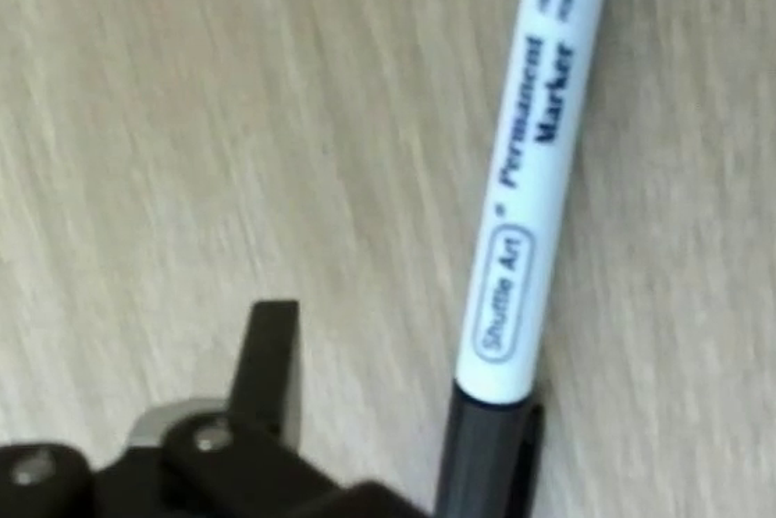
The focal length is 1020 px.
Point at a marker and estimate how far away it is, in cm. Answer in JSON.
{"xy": [497, 415], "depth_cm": 17.0}
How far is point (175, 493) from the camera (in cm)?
11.1
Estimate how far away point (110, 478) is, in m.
0.12
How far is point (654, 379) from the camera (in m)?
0.18
